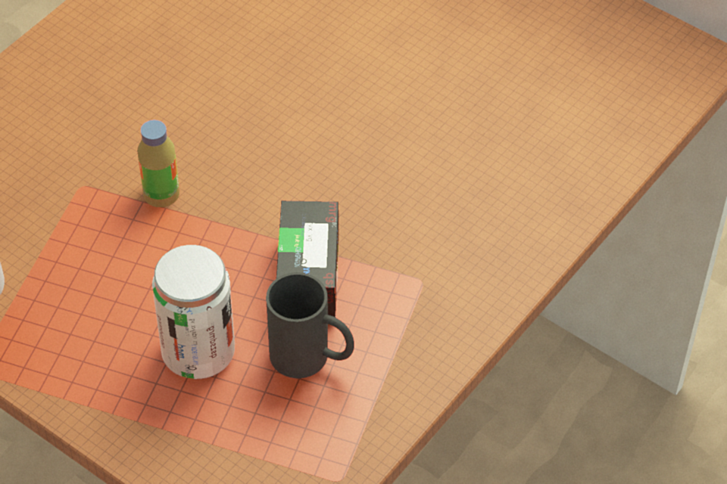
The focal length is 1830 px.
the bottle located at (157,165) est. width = 0.04 m
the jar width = 0.08 m
